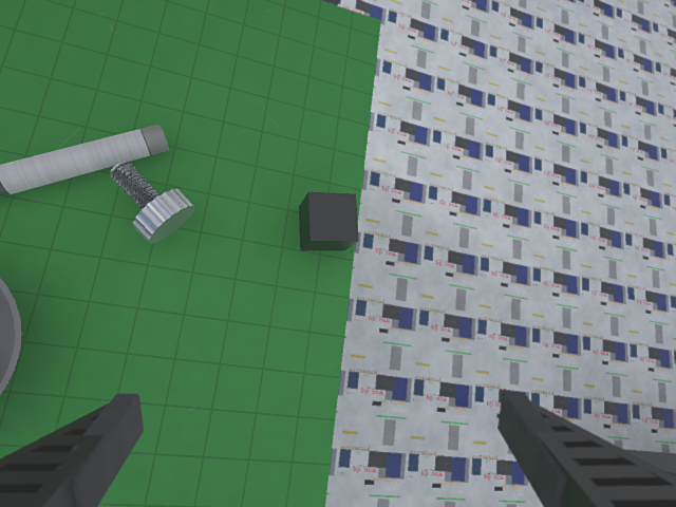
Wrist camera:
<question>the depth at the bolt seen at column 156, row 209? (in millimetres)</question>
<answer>267 mm</answer>
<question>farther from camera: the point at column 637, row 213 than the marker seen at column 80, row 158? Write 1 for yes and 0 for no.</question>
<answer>1</answer>
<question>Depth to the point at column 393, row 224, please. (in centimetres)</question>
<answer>115.3 cm</answer>
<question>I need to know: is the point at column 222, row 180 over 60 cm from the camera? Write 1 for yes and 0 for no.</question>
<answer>0</answer>
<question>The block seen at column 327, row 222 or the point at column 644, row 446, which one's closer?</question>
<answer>the block seen at column 327, row 222</answer>
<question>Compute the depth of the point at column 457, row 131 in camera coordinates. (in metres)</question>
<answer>1.275 m</answer>
